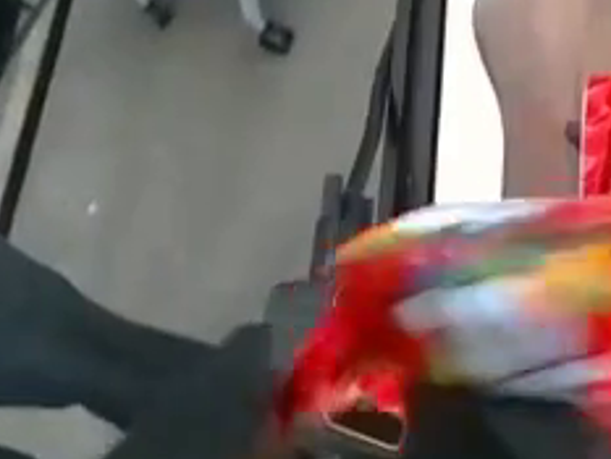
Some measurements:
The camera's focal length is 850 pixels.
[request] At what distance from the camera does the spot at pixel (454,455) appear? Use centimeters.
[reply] It's about 8.5 cm away.
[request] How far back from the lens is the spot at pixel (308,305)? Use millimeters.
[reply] Roughly 250 mm.
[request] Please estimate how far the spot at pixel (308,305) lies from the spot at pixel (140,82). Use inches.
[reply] 67.1 in
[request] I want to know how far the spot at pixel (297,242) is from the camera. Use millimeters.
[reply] Looks like 1444 mm.
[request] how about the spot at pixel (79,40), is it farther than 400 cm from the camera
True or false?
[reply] false
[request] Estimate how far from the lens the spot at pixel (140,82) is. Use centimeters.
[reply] 187.6 cm, roughly.
